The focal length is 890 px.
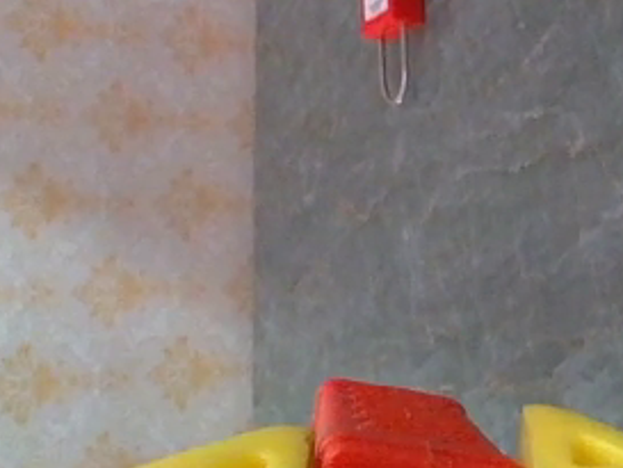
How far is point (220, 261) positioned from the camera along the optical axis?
792 millimetres

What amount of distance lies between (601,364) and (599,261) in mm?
40

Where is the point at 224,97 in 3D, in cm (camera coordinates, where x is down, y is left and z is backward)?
(-12.1, 7.6, -79.3)

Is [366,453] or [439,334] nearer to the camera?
[366,453]

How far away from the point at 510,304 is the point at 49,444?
462 millimetres

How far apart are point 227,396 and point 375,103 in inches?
14.20

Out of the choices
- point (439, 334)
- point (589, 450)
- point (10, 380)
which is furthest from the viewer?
point (10, 380)

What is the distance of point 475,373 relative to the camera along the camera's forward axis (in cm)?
43.1

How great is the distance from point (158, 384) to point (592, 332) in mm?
489

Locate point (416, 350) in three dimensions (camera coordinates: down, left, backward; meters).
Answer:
(0.061, -0.057, -0.483)

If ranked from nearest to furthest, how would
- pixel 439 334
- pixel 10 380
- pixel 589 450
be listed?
1. pixel 589 450
2. pixel 439 334
3. pixel 10 380

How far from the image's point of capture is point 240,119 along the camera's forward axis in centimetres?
79.8

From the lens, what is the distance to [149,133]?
0.769 meters

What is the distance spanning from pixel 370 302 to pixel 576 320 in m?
0.186

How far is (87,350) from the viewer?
2.464 ft

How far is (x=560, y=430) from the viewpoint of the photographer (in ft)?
0.283

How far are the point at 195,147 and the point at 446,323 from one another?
388 millimetres

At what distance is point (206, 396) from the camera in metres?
0.788

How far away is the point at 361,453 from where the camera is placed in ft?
0.286

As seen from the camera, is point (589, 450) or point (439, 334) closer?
point (589, 450)

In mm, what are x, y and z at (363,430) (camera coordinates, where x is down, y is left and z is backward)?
(19, -5, -92)

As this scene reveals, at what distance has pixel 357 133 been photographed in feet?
1.798
